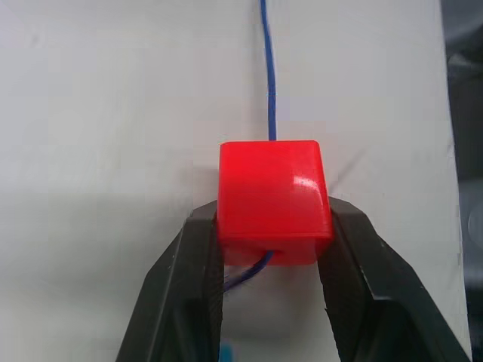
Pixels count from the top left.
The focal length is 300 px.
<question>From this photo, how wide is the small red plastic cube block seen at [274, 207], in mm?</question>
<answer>roughly 29 millimeters</answer>
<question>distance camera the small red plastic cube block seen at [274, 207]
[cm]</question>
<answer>roughly 7.8 centimeters</answer>
